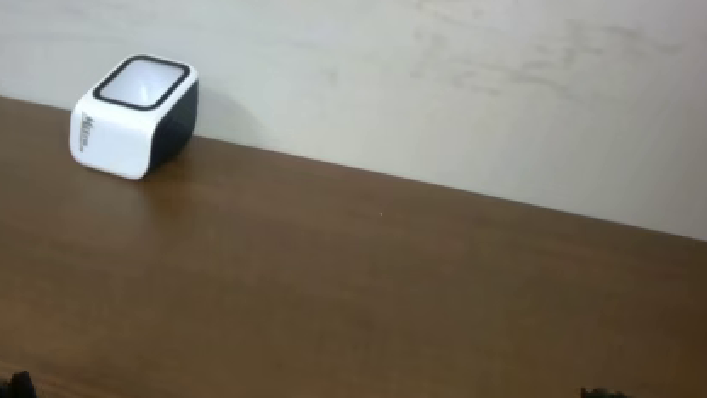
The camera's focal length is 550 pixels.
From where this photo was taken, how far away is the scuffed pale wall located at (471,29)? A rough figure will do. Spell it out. Twenty-two inches.
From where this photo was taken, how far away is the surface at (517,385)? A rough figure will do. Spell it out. Fourteen inches.
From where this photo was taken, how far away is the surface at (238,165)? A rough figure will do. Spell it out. Twenty-three inches.
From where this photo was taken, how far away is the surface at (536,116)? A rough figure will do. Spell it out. Twenty-three inches.
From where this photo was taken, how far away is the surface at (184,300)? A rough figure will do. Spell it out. Fifteen inches.
